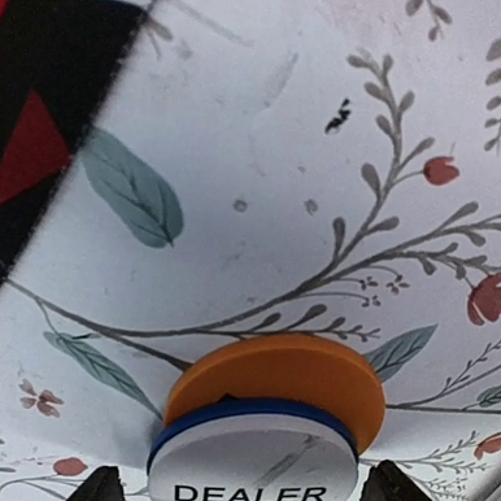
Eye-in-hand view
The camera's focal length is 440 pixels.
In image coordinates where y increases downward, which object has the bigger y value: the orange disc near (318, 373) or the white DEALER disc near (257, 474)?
the white DEALER disc
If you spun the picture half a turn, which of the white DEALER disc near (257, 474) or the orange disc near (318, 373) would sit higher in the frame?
the white DEALER disc
